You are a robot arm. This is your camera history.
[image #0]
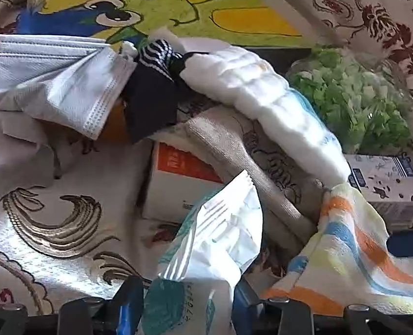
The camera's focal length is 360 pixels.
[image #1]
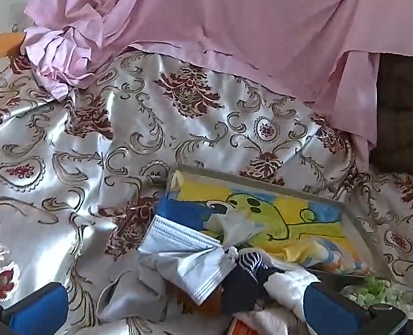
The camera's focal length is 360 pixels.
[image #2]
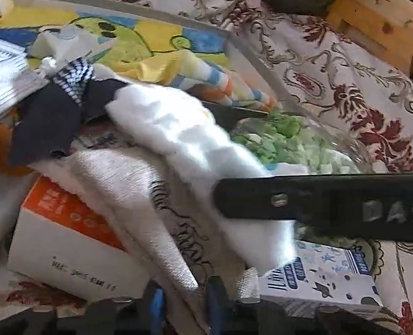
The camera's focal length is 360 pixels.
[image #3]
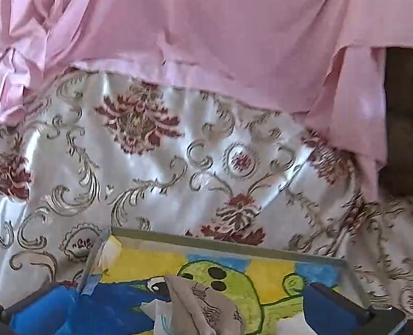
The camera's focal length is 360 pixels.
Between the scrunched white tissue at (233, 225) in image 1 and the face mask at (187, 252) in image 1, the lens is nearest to the face mask.
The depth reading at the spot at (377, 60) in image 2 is 0.604m.
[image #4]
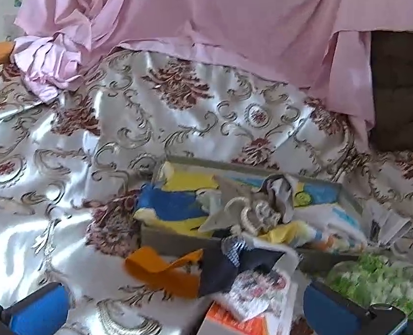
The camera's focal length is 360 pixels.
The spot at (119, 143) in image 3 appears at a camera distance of 0.599m.
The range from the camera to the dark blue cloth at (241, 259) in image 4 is 0.352m.
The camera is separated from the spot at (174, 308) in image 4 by 0.349m.
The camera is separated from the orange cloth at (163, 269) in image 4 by 0.382m.
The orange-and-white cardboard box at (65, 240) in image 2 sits 0.152m from the camera.
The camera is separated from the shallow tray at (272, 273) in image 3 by 0.489m.
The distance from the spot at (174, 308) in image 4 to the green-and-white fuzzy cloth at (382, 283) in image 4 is 0.244m.
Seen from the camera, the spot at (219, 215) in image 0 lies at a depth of 0.138m.
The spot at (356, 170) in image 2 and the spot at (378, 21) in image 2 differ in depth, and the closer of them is the spot at (356, 170) in image 2.
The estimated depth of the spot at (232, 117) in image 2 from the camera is 0.306m.
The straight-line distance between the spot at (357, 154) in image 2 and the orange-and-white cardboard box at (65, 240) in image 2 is 0.282m.
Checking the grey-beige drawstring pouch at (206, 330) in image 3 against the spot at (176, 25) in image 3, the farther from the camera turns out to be the spot at (176, 25) in image 3.
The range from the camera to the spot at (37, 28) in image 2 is 0.393m.
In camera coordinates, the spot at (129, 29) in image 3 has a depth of 0.899m.
